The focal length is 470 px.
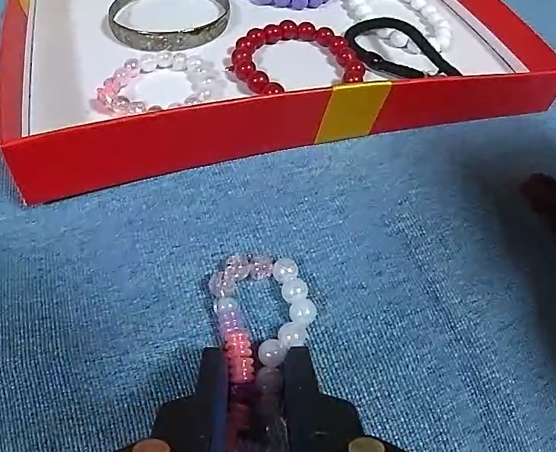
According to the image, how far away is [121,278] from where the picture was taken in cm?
14.0

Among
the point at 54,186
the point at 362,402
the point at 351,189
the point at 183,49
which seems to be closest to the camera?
the point at 362,402

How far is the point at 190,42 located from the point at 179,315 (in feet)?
0.436

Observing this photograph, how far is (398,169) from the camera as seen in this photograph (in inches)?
7.11

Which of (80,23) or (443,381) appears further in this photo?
(80,23)

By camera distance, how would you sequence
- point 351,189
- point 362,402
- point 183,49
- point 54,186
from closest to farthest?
point 362,402, point 54,186, point 351,189, point 183,49

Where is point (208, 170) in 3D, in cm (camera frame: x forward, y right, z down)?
(16.9, -2.5, -2.1)

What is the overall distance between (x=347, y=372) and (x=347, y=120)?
9.5 cm

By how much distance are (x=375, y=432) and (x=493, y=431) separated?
4.0 centimetres

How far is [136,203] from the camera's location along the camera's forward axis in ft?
0.514

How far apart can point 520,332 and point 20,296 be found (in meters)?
0.168

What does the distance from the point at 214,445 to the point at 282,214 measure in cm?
9.4

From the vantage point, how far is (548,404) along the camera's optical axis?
130mm

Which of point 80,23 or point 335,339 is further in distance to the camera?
point 80,23

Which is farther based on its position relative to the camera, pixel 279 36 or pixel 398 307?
pixel 279 36

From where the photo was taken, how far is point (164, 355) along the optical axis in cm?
12.7

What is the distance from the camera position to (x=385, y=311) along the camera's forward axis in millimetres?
143

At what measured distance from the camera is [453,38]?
24.8 cm

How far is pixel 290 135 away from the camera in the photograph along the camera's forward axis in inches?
6.79

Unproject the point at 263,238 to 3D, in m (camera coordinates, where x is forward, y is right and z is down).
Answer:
(0.154, -0.005, 0.004)

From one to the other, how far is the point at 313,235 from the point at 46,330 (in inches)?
3.61

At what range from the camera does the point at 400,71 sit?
0.207 meters

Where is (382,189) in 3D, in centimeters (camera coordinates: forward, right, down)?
(17.3, 3.9, -1.4)
